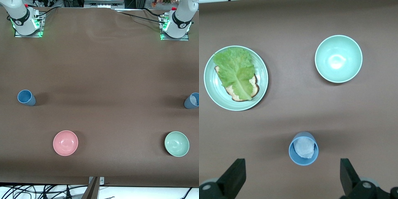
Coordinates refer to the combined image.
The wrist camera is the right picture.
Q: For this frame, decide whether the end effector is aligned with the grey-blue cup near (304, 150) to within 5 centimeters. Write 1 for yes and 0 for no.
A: 0
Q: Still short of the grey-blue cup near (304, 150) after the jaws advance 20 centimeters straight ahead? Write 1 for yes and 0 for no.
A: 1
